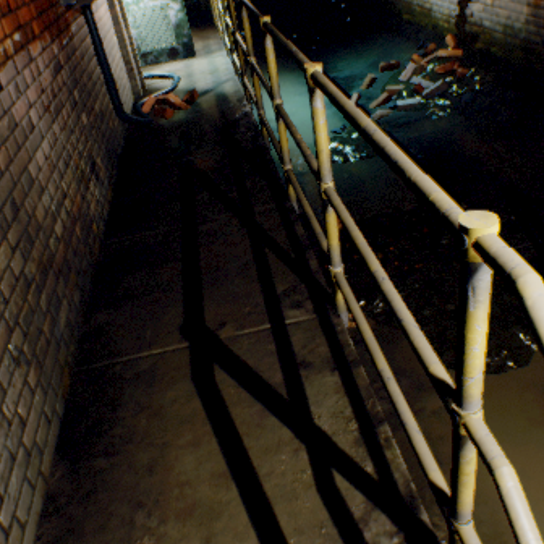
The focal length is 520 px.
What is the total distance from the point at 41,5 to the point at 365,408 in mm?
3160

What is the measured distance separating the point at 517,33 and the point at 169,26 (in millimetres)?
4848

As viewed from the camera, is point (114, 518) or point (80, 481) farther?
point (80, 481)

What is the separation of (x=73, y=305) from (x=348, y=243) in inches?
103

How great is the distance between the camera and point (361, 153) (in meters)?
6.37

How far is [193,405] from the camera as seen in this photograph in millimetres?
2346

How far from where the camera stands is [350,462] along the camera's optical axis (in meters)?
2.02

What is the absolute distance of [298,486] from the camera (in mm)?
1970

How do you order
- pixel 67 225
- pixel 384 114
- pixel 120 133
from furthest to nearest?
pixel 384 114 → pixel 120 133 → pixel 67 225

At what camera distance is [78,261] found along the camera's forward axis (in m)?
3.06

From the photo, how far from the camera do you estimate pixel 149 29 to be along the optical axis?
7720 millimetres

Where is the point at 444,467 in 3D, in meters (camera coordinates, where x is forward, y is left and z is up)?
(3.03, -0.95, -1.08)

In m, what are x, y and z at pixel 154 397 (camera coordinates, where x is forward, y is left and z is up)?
(2.42, 0.55, -0.57)

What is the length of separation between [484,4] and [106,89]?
15.8 feet

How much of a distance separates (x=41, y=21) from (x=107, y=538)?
3002 mm

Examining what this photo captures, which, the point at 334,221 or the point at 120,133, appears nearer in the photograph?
the point at 334,221

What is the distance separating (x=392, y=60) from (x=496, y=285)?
225 inches

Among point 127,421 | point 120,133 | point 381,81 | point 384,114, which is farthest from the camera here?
point 381,81

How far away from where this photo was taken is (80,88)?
12.8 ft

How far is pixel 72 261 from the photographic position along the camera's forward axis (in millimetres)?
2941

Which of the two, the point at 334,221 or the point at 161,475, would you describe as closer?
the point at 161,475

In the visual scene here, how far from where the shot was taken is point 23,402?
204 cm

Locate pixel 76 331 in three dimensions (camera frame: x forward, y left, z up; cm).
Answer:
(280, 107, -32)
